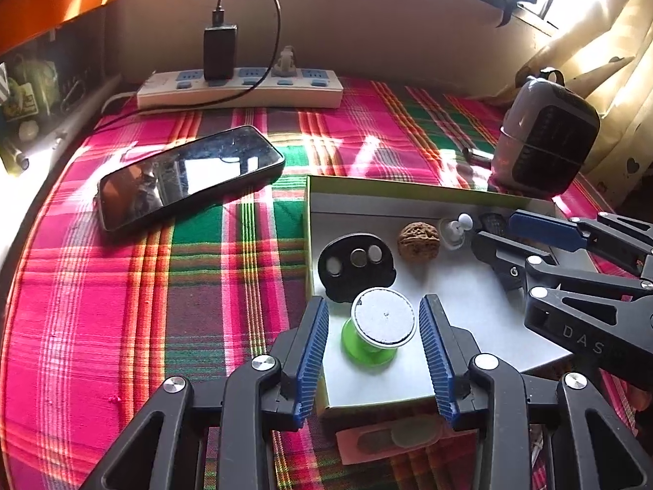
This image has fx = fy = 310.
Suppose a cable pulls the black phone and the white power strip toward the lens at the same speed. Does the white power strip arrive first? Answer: No.
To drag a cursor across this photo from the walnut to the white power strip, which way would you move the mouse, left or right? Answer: Left.
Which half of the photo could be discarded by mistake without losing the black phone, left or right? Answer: Right.
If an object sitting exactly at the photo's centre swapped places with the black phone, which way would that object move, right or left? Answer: Left.
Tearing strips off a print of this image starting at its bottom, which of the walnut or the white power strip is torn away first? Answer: The walnut.
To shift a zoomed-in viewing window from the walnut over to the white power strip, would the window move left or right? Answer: Left.
